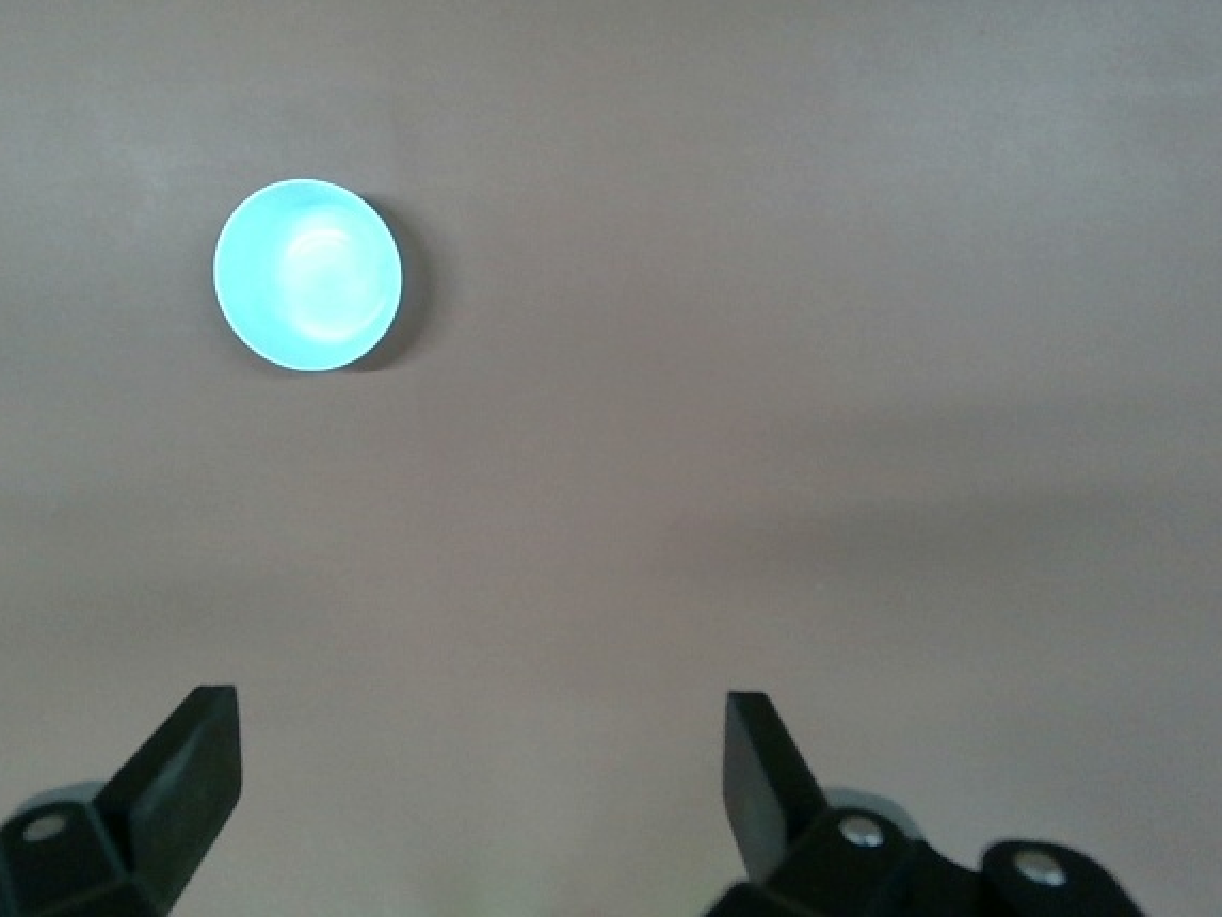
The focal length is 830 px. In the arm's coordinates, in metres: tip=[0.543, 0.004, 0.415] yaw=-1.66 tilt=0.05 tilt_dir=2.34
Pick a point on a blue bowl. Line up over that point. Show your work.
Blue bowl: at (306, 261)
Where the gripper would land: (544, 400)
Error right in the picture: about -0.158 m
Error up in the picture: about 0.098 m
Picture right, in the arm's axes = (cos(yaw), sin(yaw)) = (cos(-1.66), sin(-1.66)) = (-0.089, -0.996)
Picture up, in the arm's axes = (-sin(yaw), cos(yaw)) = (0.996, -0.089)
Move = error right * picture right + error up * picture up = -0.158 * (-0.089, -0.996) + 0.098 * (0.996, -0.089) = (0.112, 0.149) m
Target = tip + move = (0.543, 0.004) + (0.112, 0.149) = (0.655, 0.153) m
Length of the move = sqrt(0.112^2 + 0.149^2) = 0.186 m
Lined up before moving (within 0.02 m)? 0.186 >= 0.02, so no
